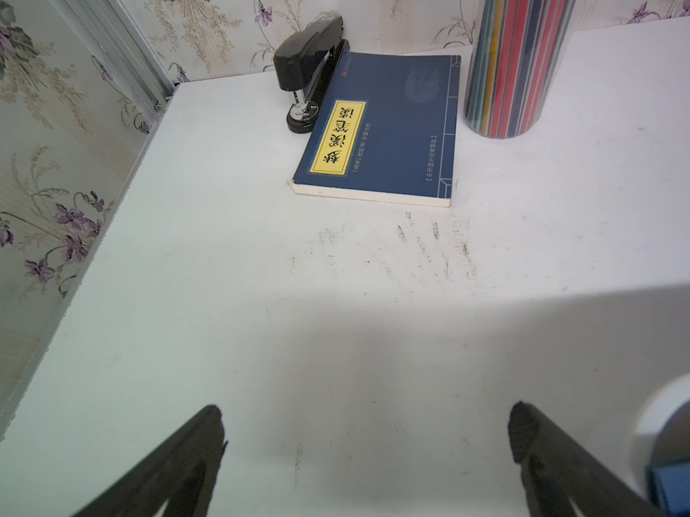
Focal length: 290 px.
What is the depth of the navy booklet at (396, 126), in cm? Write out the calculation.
Physical size ≈ 12.7 cm
Edge pixels: (317, 120), (455, 131)
Size in pixels = sqrt((455 - 317)^2 + (131 - 120)^2) = 138 px
Distance from the camera = focal length * physical size / size in pixels = 290 * 12.7 / 138 = 26.7 cm
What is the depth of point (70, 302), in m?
0.22
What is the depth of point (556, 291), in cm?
18.1
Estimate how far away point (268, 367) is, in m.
0.18
